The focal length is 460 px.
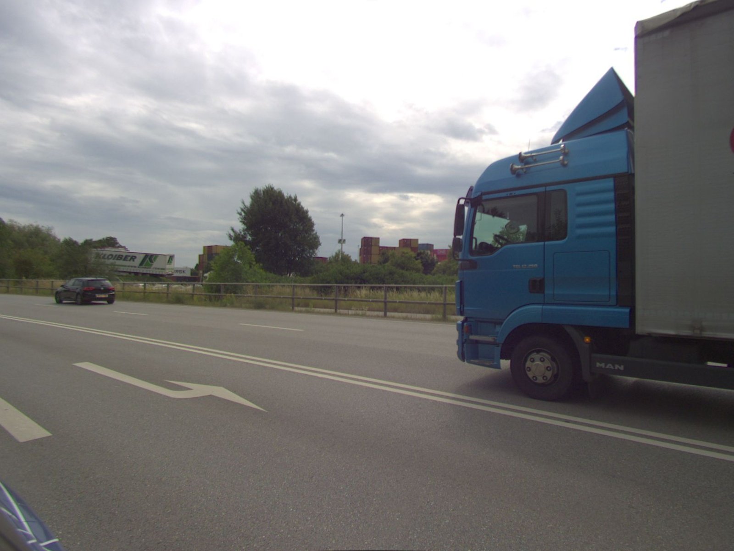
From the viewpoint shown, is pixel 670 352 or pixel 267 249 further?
pixel 267 249

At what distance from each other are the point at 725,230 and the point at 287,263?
5140 cm

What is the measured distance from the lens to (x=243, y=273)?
3224 cm

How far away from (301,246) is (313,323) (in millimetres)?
39892

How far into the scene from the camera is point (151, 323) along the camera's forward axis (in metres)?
15.1

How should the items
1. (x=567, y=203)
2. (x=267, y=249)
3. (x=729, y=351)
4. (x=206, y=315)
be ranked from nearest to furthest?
(x=729, y=351) < (x=567, y=203) < (x=206, y=315) < (x=267, y=249)

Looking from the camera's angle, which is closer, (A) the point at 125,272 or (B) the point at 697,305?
(B) the point at 697,305

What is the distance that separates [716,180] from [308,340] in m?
8.21

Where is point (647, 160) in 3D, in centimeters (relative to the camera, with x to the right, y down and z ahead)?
(290, -116, 468)

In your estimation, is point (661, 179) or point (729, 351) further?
point (661, 179)

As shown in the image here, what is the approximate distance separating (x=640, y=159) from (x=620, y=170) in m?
0.21

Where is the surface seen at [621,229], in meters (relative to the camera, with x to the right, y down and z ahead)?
(2.67, -0.47, 4.74)

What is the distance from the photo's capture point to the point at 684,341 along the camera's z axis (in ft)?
15.3

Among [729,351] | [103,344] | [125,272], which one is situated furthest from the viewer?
[125,272]

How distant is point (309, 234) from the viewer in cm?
5541

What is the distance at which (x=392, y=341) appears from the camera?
10.3m

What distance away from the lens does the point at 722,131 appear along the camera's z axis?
14.0 ft

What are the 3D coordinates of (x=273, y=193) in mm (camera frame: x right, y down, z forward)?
(-11639, -9853, 56790)

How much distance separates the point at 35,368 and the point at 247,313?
11660 millimetres

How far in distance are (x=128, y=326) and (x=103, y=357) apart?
641 centimetres

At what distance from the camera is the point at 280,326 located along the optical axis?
1384cm

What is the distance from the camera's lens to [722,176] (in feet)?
13.9

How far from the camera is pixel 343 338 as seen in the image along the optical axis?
10859 mm
